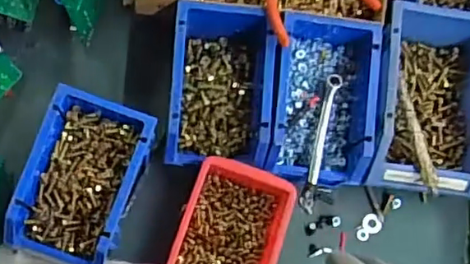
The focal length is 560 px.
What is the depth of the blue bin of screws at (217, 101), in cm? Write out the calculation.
Opposite edges: (210, 3), (196, 163)
Real size ≈ 16.5 cm
Size in pixels = √((210 − 196)² + (163 − 3)²) = 161 px
Distance from the camera = focal length × real size ÷ size in pixels = 560 × 16.5 ÷ 161 = 57.4 cm
